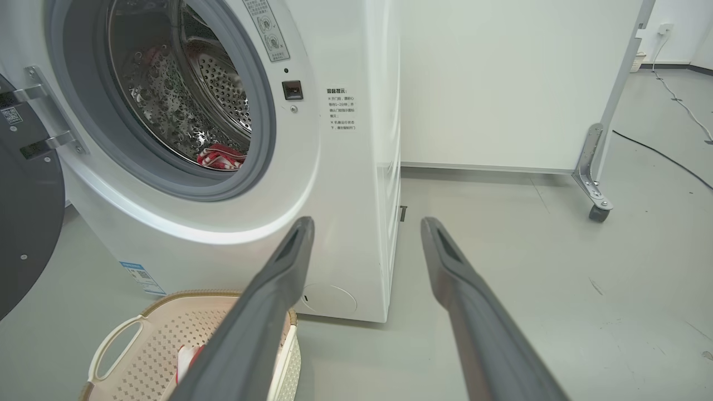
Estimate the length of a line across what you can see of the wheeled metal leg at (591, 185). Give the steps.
Real size ≈ 23.9 cm
Edges: (586, 137), (595, 221)
Size in pixels = √((595 − 586)² + (221 − 137)²) = 84 px
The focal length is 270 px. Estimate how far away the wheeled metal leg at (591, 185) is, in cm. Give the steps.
Distance from the camera = focal length × real size ÷ size in pixels = 270 × 23.9 ÷ 84 = 76.8 cm
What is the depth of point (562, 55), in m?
0.66
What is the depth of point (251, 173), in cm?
37.6
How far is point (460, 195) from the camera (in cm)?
88.5
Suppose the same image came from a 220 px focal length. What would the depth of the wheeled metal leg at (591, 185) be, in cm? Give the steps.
Distance from the camera = focal length × real size ÷ size in pixels = 220 × 23.9 ÷ 84 = 62.6 cm
